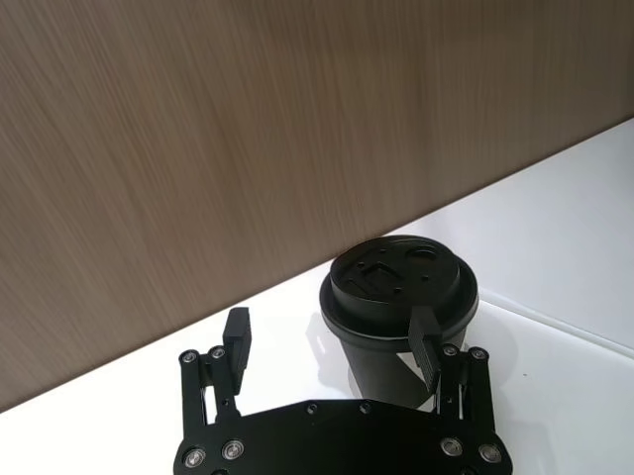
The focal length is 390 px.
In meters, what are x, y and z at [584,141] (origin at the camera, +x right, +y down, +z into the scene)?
(0.398, -0.146, 0.571)

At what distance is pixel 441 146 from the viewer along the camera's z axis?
449mm

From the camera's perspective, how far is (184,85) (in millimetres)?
305

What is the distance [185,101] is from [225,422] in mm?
266

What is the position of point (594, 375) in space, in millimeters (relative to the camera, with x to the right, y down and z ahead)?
(183, 89, 252)

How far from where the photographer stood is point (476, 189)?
1.666 ft

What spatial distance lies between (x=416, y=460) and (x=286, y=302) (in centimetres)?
29.1

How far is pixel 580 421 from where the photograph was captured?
0.230 m

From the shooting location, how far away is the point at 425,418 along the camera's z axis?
0.375 ft

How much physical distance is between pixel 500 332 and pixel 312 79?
264 mm

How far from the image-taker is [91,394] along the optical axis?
33.8 centimetres

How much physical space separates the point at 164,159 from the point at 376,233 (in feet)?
0.806

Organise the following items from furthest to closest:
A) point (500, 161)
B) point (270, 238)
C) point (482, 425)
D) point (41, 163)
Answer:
point (500, 161) → point (270, 238) → point (41, 163) → point (482, 425)

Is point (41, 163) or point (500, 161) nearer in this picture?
point (41, 163)

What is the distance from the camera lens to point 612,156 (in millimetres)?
514

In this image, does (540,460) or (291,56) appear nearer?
(540,460)

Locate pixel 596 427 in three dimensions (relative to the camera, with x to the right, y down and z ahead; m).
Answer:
(0.163, 0.110, 0.225)

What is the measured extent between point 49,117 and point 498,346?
36.7cm

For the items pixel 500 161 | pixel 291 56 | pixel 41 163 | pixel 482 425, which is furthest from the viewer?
pixel 500 161

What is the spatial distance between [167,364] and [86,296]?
0.093 metres

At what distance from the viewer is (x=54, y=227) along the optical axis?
30.5 cm

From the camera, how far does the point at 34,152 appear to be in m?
0.280

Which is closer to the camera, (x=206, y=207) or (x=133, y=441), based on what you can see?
(x=133, y=441)
